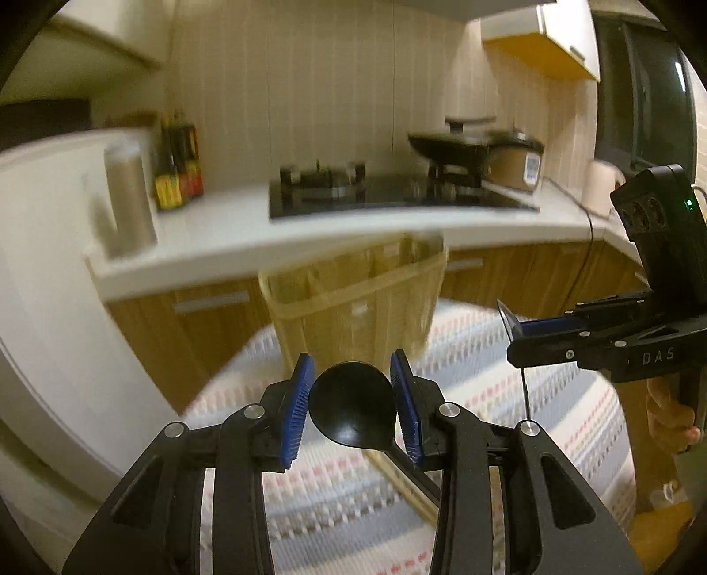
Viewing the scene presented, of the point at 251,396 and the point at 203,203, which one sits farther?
the point at 203,203

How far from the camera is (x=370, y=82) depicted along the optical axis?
0.76 m

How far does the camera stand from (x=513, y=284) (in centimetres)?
64.9

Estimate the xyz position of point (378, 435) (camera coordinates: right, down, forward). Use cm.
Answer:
(1.1, 6.2, 10.7)

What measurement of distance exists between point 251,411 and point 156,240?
470 millimetres

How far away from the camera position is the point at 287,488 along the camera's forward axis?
0.685 ft

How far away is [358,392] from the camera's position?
0.369 feet

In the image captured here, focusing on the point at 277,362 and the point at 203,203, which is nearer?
the point at 277,362

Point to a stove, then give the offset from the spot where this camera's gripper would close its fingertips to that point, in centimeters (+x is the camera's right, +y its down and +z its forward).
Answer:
(380, 190), offset (6.9, -29.2, 51.8)

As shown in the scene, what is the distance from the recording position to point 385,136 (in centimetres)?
88.9

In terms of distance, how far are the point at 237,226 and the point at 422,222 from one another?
12.94 inches

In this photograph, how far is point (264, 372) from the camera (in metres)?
0.33

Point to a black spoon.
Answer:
(351, 405)

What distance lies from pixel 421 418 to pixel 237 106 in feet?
3.23

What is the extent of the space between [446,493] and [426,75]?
1.18 m

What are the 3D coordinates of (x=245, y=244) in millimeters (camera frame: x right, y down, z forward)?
(-162, -73, 381)

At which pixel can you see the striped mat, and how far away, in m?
(566, 398), 0.265 m

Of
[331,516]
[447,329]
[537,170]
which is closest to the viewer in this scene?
[331,516]

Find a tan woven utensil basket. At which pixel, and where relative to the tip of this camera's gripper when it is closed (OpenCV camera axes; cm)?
(354, 305), offset (0.1, -2.4, 9.8)

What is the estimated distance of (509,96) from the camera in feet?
2.88

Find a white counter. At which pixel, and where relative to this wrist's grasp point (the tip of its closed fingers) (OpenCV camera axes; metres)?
(230, 239), offset (-0.194, -0.120, 0.265)

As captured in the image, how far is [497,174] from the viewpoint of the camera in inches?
35.62
